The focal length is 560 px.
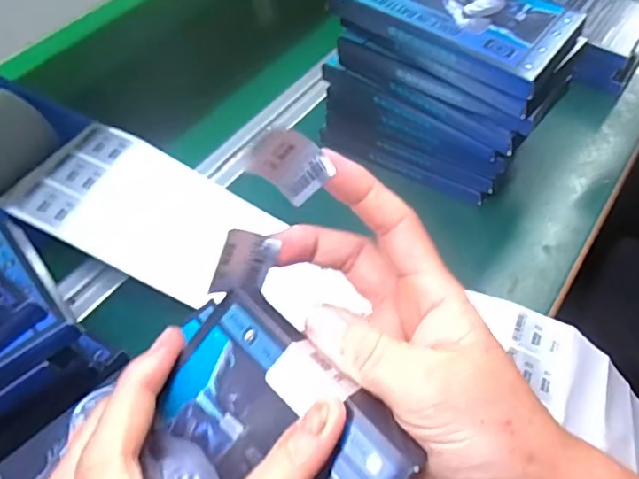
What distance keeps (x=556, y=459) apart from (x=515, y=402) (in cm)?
2.7

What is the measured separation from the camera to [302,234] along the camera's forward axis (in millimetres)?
247

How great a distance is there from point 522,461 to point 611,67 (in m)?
0.443

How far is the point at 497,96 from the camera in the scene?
0.358 m

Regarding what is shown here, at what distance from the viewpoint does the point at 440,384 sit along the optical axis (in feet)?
0.650

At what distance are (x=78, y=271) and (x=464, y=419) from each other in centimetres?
37.6

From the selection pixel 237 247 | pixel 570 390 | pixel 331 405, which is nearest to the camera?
pixel 331 405

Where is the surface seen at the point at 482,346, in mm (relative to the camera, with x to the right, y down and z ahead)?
(63, 41, 207)

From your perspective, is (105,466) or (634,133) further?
(634,133)

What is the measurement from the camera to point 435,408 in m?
0.196

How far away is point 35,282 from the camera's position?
337 mm

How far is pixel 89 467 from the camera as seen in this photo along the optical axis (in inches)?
7.88

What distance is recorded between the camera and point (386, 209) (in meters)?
0.231

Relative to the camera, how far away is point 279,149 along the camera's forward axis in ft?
0.754

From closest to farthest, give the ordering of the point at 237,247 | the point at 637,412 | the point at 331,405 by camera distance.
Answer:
the point at 331,405, the point at 237,247, the point at 637,412

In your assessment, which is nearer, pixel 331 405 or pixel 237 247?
pixel 331 405

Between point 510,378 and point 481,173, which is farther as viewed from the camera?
point 481,173

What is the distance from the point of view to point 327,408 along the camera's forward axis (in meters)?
0.196

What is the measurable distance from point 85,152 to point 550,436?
399mm

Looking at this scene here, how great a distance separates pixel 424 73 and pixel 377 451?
0.929 ft

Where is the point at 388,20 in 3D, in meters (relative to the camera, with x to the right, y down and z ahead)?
(0.049, -0.152, 0.374)

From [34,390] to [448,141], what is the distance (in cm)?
31.3

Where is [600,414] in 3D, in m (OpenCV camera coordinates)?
(0.207, 0.129, 0.389)
